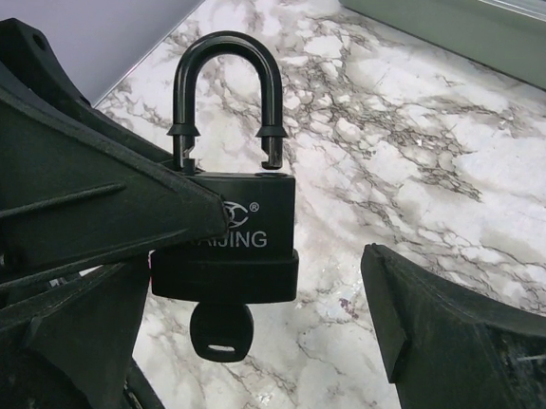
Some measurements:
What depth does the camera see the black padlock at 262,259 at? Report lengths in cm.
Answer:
13.9cm
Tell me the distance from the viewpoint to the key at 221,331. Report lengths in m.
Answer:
0.150m
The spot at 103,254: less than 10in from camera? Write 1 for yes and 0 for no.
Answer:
1
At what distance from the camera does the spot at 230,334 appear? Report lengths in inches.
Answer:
5.9in
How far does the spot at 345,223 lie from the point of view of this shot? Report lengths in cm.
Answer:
40.6cm
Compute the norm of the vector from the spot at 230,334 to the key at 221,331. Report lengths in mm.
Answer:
4mm
